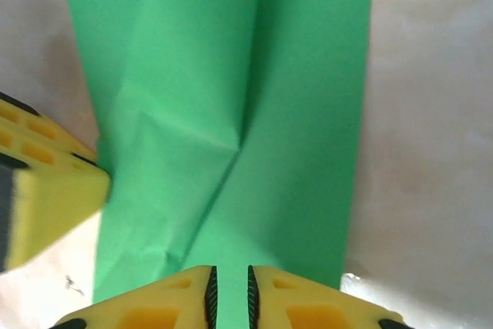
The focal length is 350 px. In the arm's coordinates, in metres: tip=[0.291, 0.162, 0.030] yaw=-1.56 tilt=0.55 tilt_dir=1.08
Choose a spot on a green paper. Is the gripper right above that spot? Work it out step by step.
Green paper: pixel (227, 111)
Spot straight below the gripper: (261, 252)
Offset right in the picture ≈ -0.011 m
Offset up in the picture ≈ 0.043 m
Picture right, in the arm's axes = (cos(yaw), sin(yaw)) = (cos(-1.56), sin(-1.56)) = (0.011, -1.000)
Picture up, in the arm's axes = (-sin(yaw), cos(yaw)) = (1.000, 0.011)
Move = offset right * picture right + offset up * picture up = -0.011 * (0.011, -1.000) + 0.043 * (1.000, 0.011) = (0.043, 0.011) m
Target = tip + move = (0.291, 0.162) + (0.043, 0.011) = (0.334, 0.173) m
Distance to move = sqrt(0.043^2 + 0.011^2) = 0.044 m
Lined up (within 0.02 m)? 0.044 >= 0.02, so no
